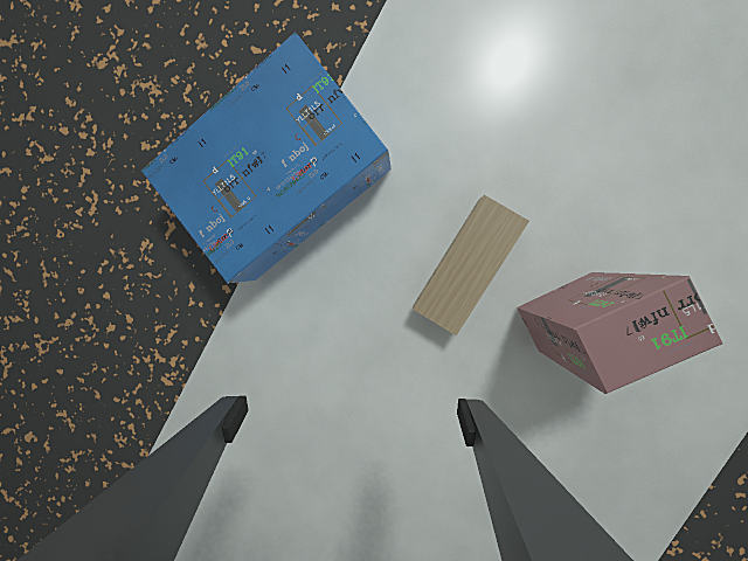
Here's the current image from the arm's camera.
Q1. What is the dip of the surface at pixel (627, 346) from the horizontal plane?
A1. 0°

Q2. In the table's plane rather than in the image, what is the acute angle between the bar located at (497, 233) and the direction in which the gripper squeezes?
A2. 59°

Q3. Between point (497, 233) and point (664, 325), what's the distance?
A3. 8.9 cm

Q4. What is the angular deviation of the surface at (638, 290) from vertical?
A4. 0°

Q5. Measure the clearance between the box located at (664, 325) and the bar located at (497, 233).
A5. 2.6 cm

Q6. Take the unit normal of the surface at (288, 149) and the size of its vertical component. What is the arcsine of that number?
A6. 90°

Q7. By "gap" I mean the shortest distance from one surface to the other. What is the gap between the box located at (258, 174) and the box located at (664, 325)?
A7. 11.8 cm

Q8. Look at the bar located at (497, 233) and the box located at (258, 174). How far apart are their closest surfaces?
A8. 5.7 cm

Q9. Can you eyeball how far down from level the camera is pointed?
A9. 84°

